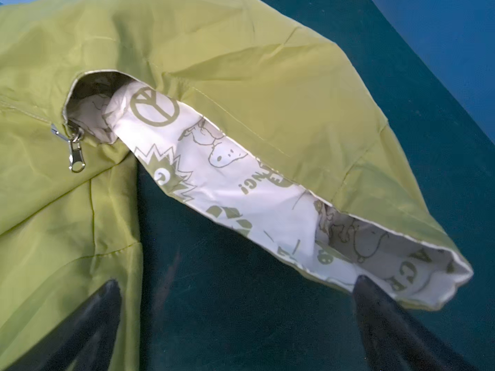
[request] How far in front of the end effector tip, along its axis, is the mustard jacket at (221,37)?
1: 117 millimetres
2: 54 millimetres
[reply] 1
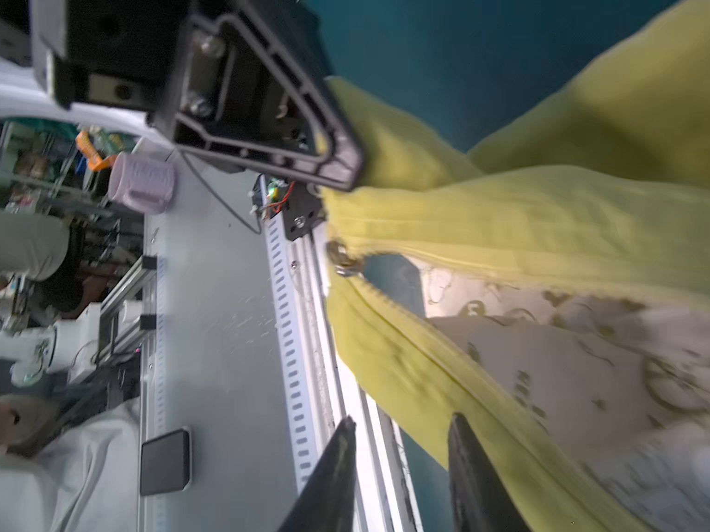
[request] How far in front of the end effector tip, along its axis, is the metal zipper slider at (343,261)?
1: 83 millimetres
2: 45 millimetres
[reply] 2
